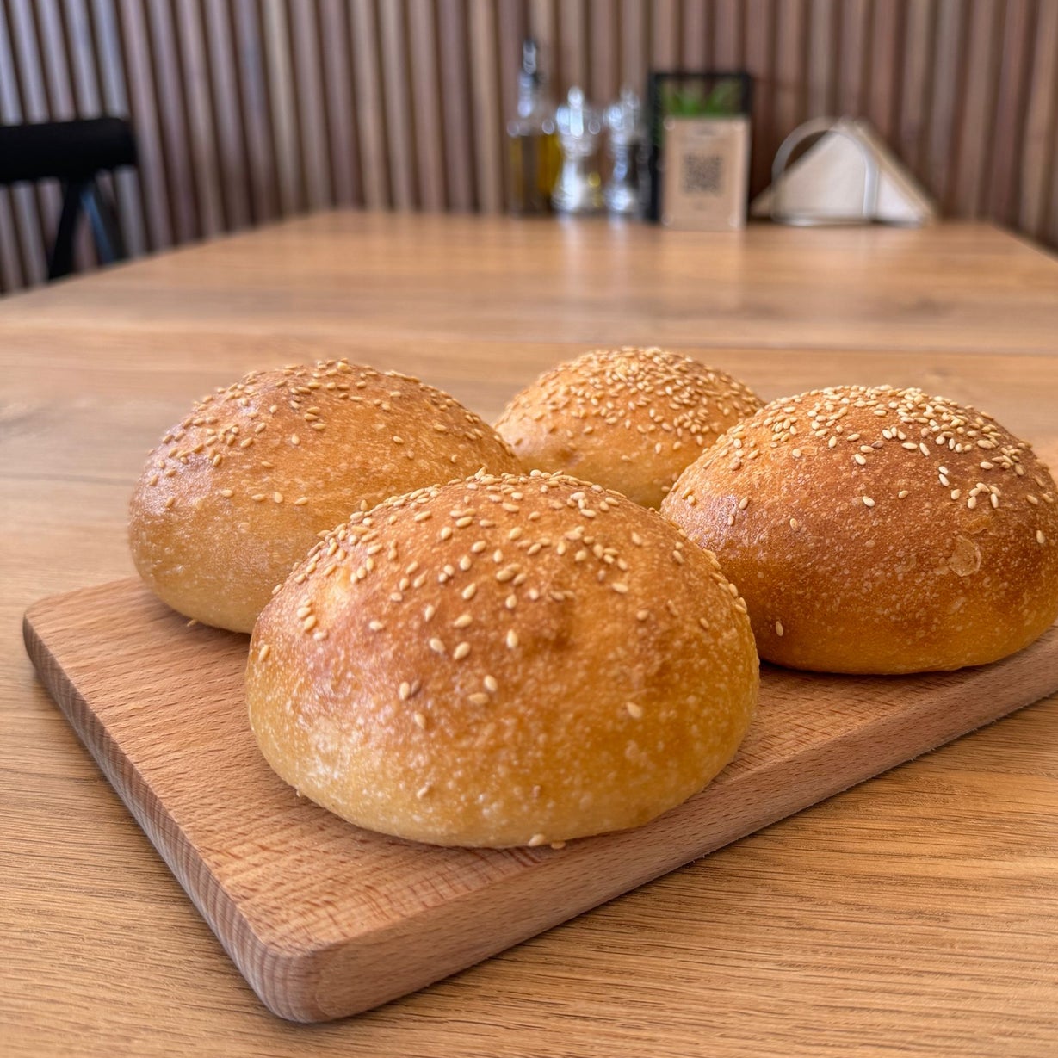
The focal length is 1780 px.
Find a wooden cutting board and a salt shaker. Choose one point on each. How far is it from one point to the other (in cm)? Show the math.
Wooden cutting board: pixel (486, 902), depth ≈ 42.5 cm
Salt shaker: pixel (625, 156), depth ≈ 129.7 cm
Gap in the image plane ≈ 36.8 cm
Depth gap = 129.7 - 42.5 = 87.2 cm
Straight-line distance = √(gap in the image plane² + depth gap²) = √(36.8² + 87.2²) = 94.6 cm
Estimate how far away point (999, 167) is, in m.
1.343
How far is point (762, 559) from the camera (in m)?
0.489
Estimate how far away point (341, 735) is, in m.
0.434
